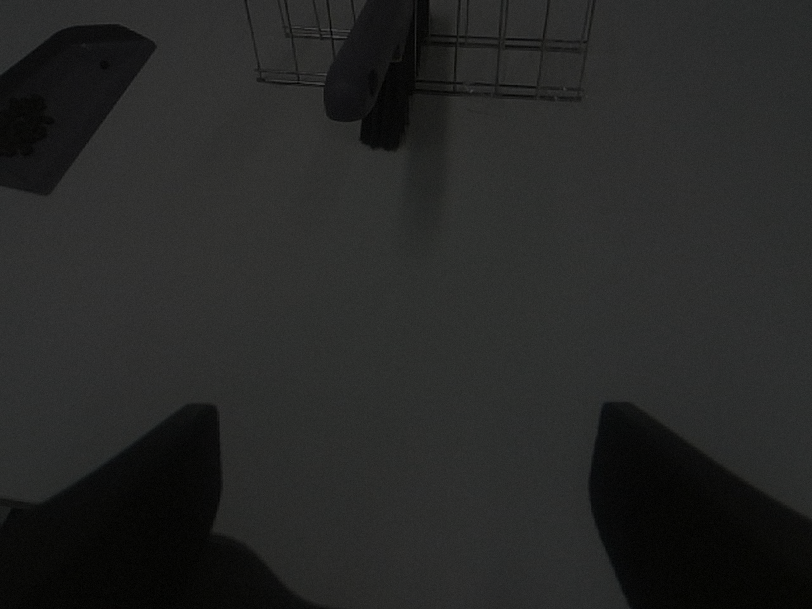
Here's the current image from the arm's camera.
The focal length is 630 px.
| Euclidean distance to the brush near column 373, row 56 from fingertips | 12.1 in |
